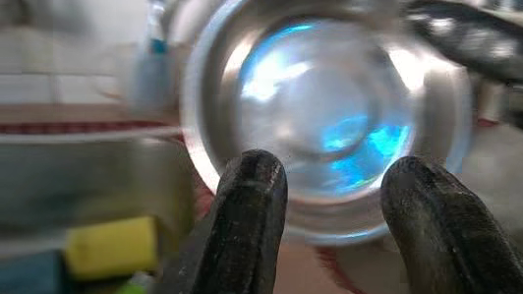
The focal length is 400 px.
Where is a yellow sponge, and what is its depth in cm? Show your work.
Location: (113, 249)
Endpoints: (107, 223), (115, 275)
Size in the image = sqrt((115 - 107)^2 + (275 - 223)^2) = 53 px
Physical size: about 6.1 cm
Distance = focal length * physical size / size in the image = 400 * 6.1 / 53 = 46.0 cm
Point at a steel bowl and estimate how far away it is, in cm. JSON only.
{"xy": [308, 72], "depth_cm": 20.2}
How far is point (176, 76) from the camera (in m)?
0.440
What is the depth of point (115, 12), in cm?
46.5
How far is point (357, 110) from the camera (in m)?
0.207
